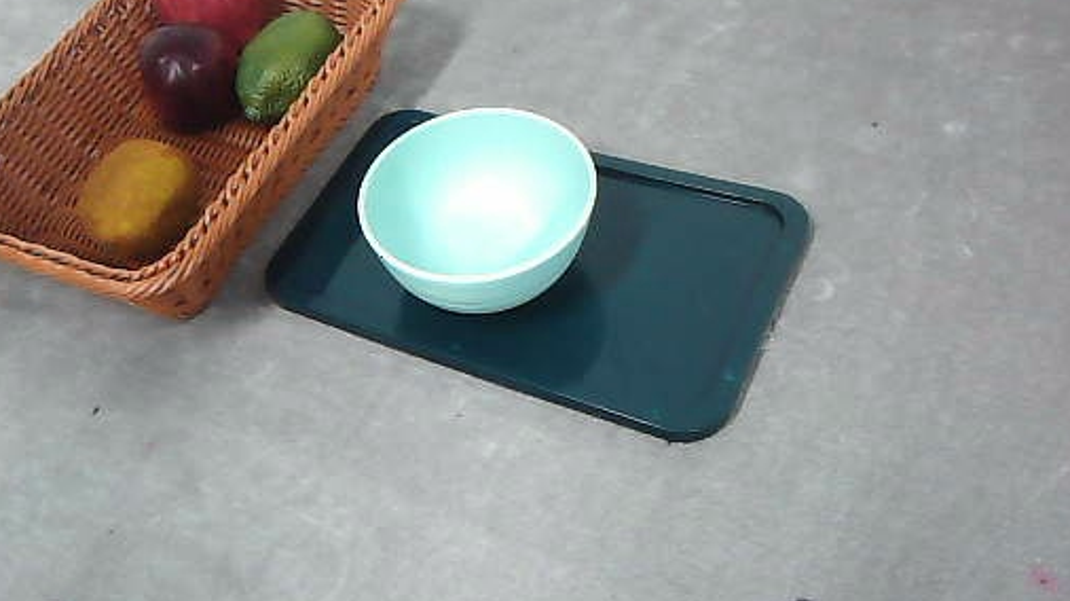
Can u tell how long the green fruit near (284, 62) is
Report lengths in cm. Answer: Around 7.2 centimetres long.
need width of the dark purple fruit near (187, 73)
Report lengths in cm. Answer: It's about 5.3 centimetres across.
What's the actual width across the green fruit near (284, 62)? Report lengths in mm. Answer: Somewhere near 43 millimetres.
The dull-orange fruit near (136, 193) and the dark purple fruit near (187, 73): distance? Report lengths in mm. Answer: roughly 93 millimetres
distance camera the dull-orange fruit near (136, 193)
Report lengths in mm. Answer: Depth: 522 millimetres.
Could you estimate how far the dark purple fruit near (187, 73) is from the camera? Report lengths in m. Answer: Its depth is about 0.565 metres.
